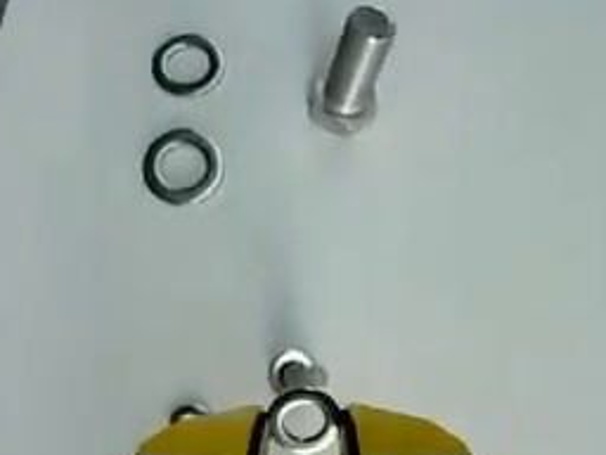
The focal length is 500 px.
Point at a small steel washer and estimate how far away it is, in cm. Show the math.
Pixel: (181, 43)
Edges: (152, 65), (221, 65)
Size in pixels = 221 − 152 = 69 px
Real size ≈ 3.5 cm
Distance from the camera = focal length × real size / size in pixels = 500 × 3.5 / 69 = 25.4 cm
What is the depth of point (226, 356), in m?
0.20
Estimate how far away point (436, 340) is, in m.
0.21
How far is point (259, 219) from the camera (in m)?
0.22
